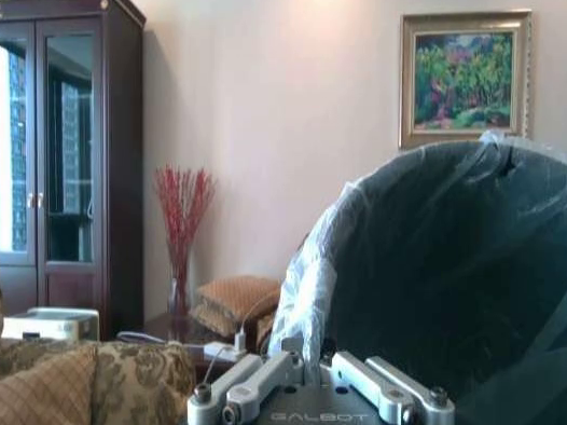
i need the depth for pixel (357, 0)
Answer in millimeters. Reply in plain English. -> The camera sees pixel (357, 0) at a depth of 2449 millimeters.
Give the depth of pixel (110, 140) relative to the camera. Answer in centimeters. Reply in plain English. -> In this image, the depth of pixel (110, 140) is roughly 223.7 centimeters.
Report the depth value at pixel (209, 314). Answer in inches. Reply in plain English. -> The camera is separated from pixel (209, 314) by 79.6 inches.
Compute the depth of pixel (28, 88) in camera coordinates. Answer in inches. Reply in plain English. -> In this image, the depth of pixel (28, 88) is roughly 90.0 inches.
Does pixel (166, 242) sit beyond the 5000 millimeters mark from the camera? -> No
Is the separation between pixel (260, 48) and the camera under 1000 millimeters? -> No
